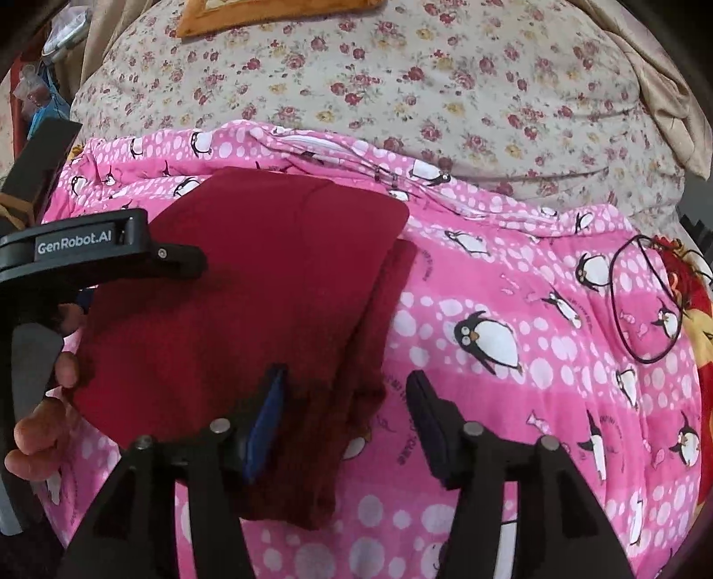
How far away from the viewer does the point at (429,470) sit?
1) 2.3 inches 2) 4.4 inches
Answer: 2
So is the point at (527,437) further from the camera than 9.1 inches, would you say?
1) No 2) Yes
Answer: 1
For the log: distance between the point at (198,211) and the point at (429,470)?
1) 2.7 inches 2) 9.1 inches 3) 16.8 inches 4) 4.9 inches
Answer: 2
